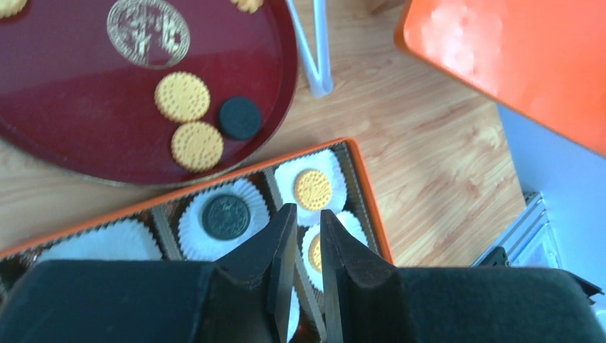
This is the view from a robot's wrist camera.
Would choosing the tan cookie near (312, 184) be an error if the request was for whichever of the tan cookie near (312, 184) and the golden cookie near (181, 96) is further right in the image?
no
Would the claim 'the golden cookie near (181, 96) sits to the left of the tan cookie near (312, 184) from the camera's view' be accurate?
yes
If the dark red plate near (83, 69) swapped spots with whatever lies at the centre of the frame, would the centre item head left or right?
left
